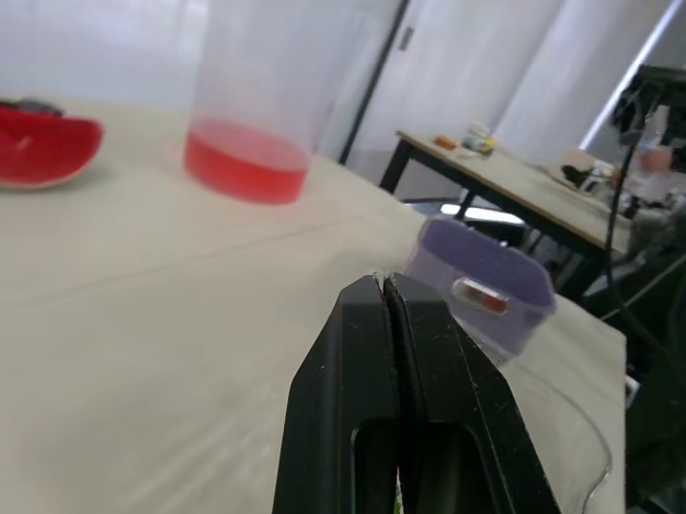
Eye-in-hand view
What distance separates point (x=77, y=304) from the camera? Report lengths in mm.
286 mm
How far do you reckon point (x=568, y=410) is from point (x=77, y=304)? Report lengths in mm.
428 mm
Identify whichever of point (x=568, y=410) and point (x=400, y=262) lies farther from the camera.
point (x=400, y=262)
